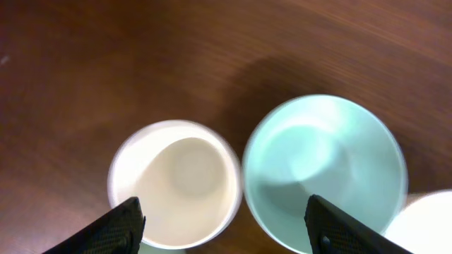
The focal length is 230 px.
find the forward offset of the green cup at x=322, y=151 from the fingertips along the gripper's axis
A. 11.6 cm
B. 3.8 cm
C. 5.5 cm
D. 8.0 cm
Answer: A.
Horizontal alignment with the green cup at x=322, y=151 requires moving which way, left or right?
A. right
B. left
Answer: A.
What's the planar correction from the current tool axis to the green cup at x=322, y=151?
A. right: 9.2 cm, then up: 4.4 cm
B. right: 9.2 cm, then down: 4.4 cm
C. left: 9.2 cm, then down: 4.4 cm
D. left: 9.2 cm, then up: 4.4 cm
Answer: B.
